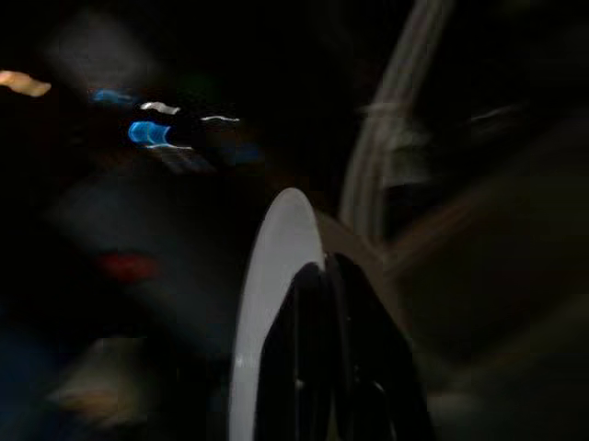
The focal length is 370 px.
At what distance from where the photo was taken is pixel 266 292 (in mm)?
215

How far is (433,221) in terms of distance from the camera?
0.44 metres

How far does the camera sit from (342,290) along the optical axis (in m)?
0.08

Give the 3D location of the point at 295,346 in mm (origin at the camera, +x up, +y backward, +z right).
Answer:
(-25, -71, 0)

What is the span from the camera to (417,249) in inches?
17.14

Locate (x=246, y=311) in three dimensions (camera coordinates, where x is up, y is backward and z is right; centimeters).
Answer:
(-6.0, -22.9, -3.1)

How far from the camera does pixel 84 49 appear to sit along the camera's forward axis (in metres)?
0.44

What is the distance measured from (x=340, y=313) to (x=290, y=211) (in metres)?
0.12

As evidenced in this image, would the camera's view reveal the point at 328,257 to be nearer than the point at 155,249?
Yes

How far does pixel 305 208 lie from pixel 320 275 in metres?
0.08

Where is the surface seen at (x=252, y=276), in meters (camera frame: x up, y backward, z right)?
(-0.038, -0.226, -0.026)

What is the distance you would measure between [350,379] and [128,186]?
0.38 metres

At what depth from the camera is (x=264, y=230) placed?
213 millimetres

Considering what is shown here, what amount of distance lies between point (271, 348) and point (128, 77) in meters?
0.47

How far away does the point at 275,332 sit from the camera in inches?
3.07

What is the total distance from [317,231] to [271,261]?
0.311 ft

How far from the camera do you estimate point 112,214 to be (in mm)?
384

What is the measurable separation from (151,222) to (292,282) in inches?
13.39

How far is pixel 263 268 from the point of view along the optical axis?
216mm
